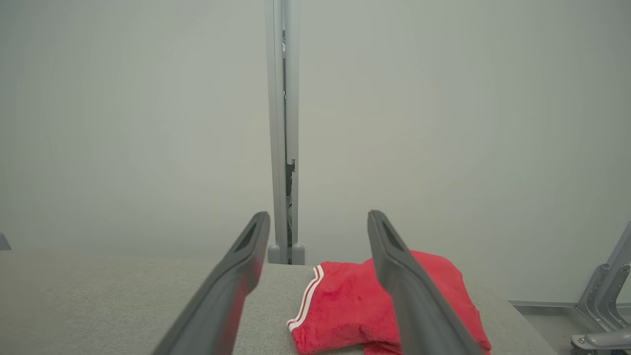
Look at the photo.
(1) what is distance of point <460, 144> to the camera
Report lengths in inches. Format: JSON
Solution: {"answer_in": 23.6}
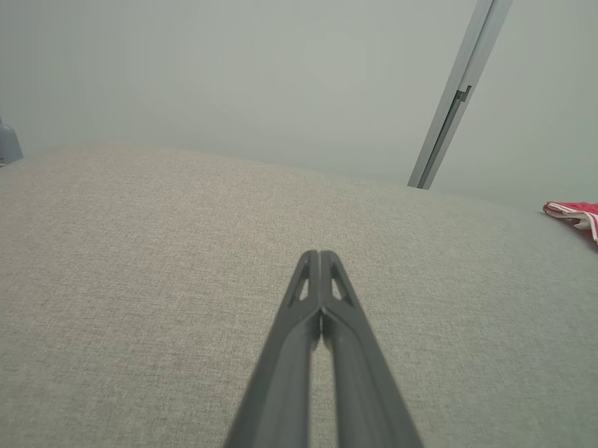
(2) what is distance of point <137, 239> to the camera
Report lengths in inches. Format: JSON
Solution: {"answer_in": 10.0}
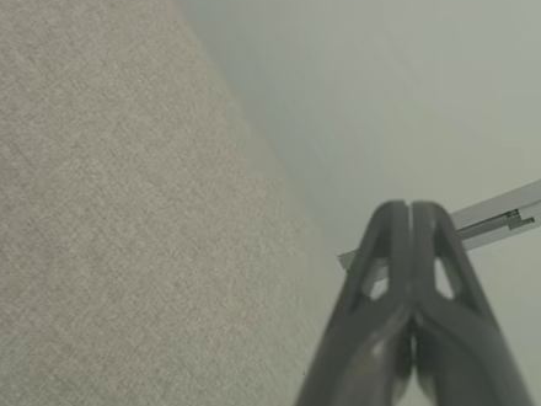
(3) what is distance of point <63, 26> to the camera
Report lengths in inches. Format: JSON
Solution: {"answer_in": 11.4}
